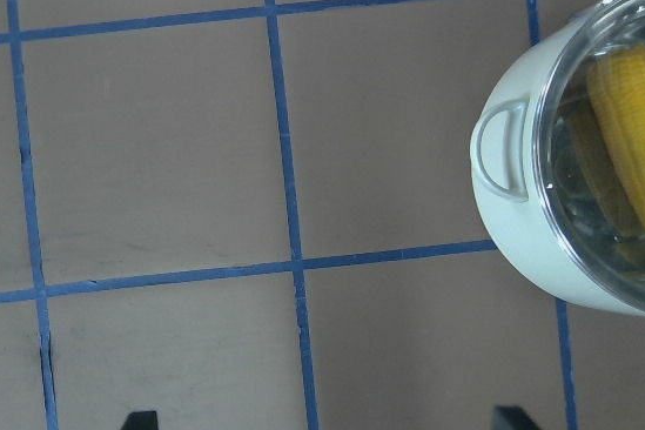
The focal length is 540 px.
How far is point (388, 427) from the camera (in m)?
0.501
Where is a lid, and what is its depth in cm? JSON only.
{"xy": [592, 141], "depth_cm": 44.4}
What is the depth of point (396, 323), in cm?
50.2
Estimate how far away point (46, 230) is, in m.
0.503
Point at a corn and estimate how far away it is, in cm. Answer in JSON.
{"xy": [618, 82], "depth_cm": 41.4}
